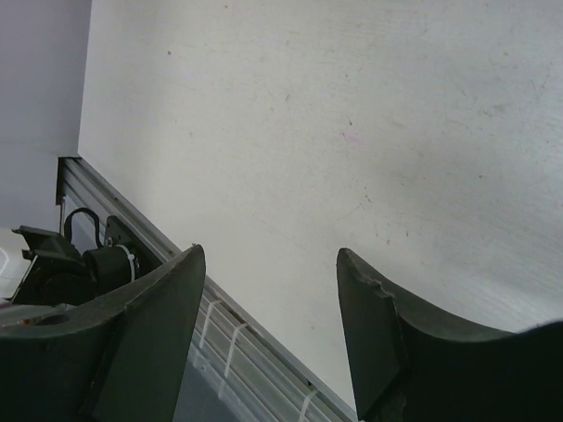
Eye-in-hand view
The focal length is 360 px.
The z-distance from the camera to the spot at pixel <164, 208> is 45 cm.
In camera coordinates, the spot at pixel <174, 134> has a depth of 43 cm.
As far as I can tell, the spot at pixel <347, 110> is 26 cm from the camera.
The photo places the spot at pixel <133, 344> at a depth of 8 cm.
Going straight from the spot at pixel <174, 134> to the spot at pixel <258, 38> covers 16 cm.
The spot at pixel <182, 76> lies at roughly 41 cm from the camera.
Looking through the camera, the spot at pixel <382, 387> is about 8 cm away.
